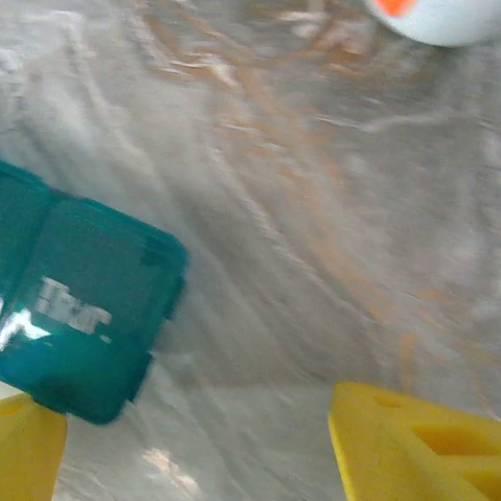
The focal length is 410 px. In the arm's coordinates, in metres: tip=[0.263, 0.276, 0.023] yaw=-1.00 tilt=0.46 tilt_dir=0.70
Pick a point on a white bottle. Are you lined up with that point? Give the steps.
White bottle: pixel (443, 22)
Going straight down, the gripper lands at: (199, 394)
Error right in the picture ≈ 0.052 m
Error up in the picture ≈ 0.082 m
Picture right, in the arm's axes = (cos(yaw), sin(yaw)) = (cos(-1.00), sin(-1.00)) = (0.540, -0.841)
Picture up, in the arm's axes = (-sin(yaw), cos(yaw)) = (0.841, 0.540)
Move = error right × picture right + error up × picture up = 0.052 × (0.540, -0.841) + 0.082 × (0.841, 0.540) = (0.097, 0.001) m
Goal = tip + move = (0.263, 0.276) + (0.097, 0.001) = (0.360, 0.277) m
Distance to move = √(0.097² + 0.001²) = 0.097 m
Lined up (within 0.02 m)? 0.097 ≥ 0.02, so no
